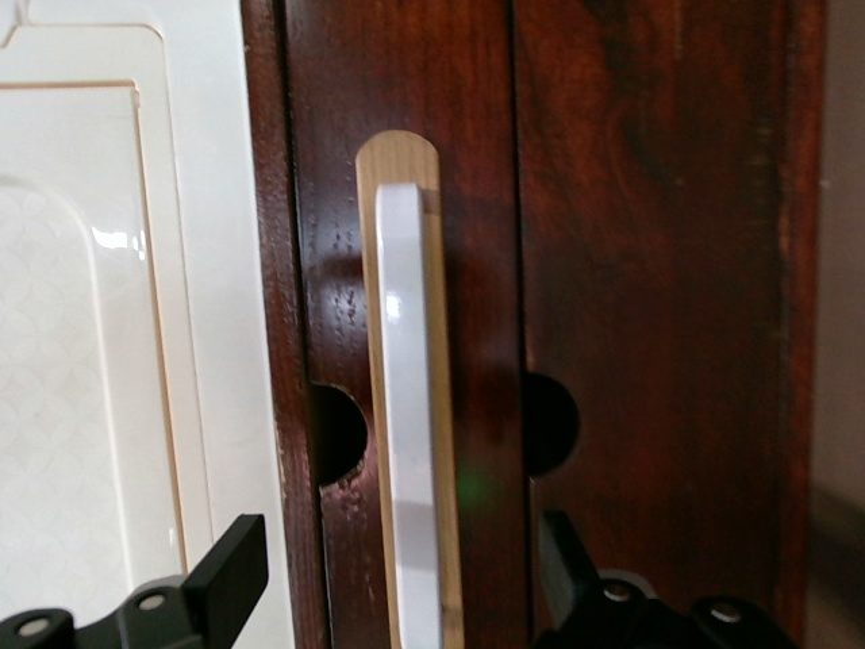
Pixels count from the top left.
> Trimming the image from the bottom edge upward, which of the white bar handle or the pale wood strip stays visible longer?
the pale wood strip
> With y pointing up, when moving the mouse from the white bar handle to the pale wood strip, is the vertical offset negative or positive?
positive
